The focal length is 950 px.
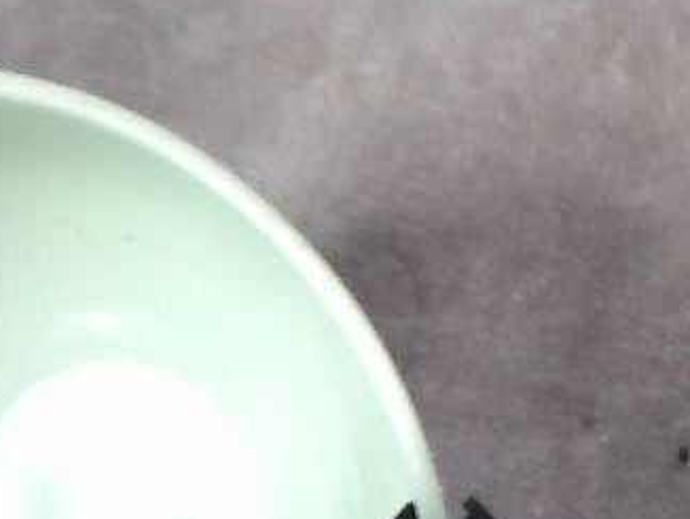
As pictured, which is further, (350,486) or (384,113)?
(384,113)

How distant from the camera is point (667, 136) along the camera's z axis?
24.9 cm

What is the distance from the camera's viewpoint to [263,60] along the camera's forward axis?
300mm

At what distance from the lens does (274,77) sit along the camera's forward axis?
11.67 inches

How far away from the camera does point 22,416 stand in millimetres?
170

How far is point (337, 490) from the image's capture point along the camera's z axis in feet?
0.496

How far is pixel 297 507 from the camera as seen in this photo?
159 mm

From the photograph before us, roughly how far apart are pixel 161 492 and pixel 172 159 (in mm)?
65

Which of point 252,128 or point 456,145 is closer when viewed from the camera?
point 456,145

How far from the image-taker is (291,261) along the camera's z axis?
0.129m

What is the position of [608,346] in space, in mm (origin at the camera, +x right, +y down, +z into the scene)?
(66, 22, 234)

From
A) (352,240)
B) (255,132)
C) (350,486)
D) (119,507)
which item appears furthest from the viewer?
(255,132)

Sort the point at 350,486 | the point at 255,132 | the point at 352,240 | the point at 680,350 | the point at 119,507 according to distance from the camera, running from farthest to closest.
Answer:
the point at 255,132
the point at 352,240
the point at 680,350
the point at 119,507
the point at 350,486

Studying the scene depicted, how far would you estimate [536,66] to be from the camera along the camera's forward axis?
27.0cm

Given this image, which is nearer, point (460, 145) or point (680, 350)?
point (680, 350)

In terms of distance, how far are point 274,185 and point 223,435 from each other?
127 mm

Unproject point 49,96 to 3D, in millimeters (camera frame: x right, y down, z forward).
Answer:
(-37, -20, 129)

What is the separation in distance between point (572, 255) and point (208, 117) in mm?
120

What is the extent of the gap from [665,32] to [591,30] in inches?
0.80

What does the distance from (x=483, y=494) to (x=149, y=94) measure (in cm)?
16.3

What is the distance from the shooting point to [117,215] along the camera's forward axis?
6.00 inches

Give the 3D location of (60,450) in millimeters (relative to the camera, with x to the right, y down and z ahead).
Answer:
(-49, 33, 170)

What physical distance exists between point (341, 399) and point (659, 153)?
0.461 ft
